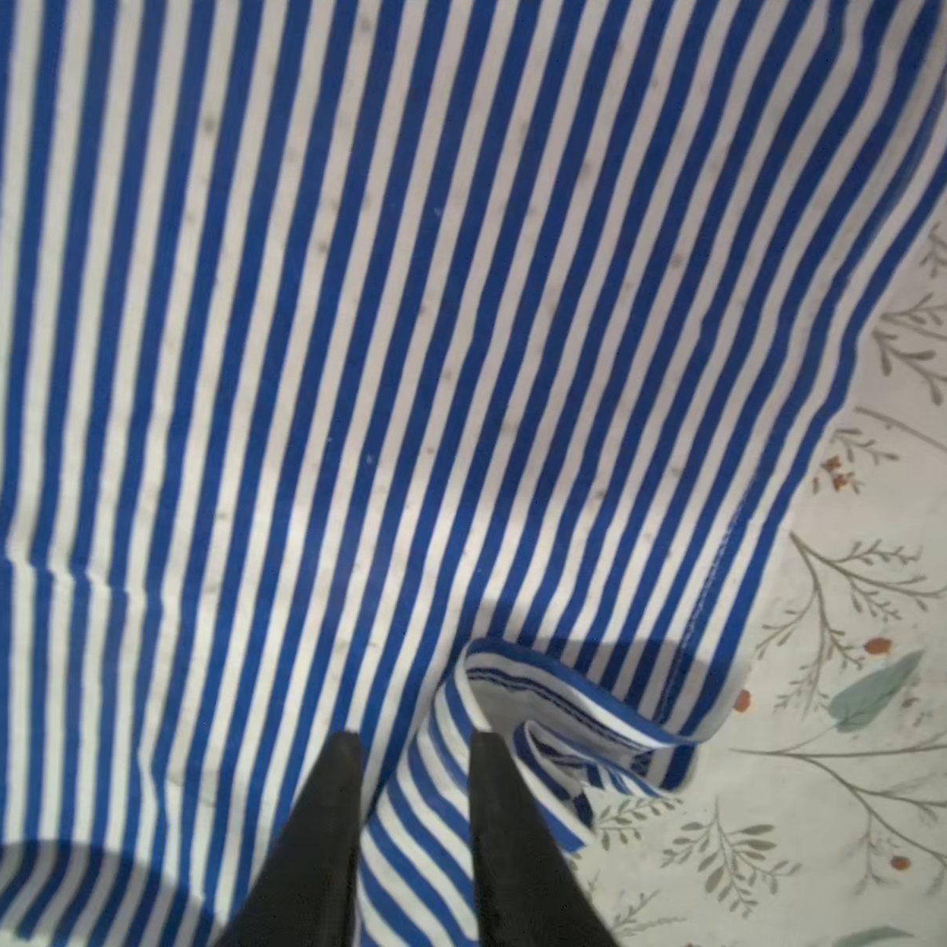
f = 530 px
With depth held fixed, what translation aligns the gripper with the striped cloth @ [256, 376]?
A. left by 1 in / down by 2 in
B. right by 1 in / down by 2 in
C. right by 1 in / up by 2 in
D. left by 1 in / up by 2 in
D. left by 1 in / up by 2 in
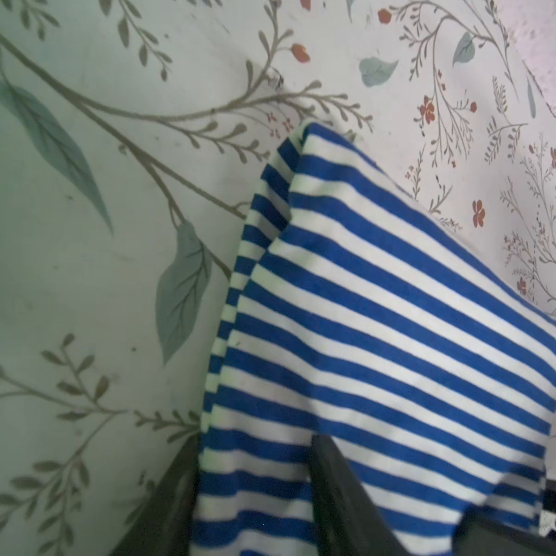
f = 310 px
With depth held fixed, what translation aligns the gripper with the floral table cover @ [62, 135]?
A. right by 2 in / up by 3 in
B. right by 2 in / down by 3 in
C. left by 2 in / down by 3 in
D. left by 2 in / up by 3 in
D. left by 2 in / up by 3 in
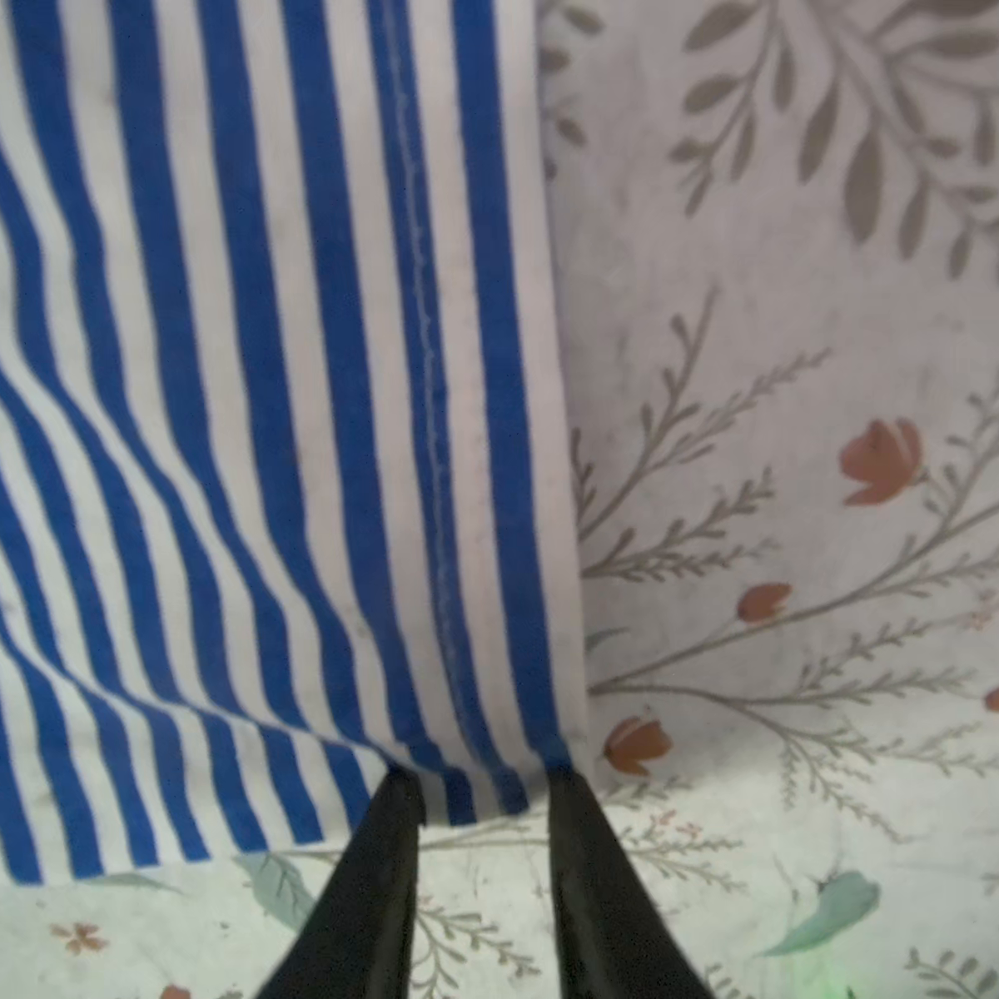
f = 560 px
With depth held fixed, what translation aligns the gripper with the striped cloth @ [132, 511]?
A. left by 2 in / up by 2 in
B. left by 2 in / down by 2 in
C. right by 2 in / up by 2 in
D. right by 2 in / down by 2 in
A. left by 2 in / up by 2 in
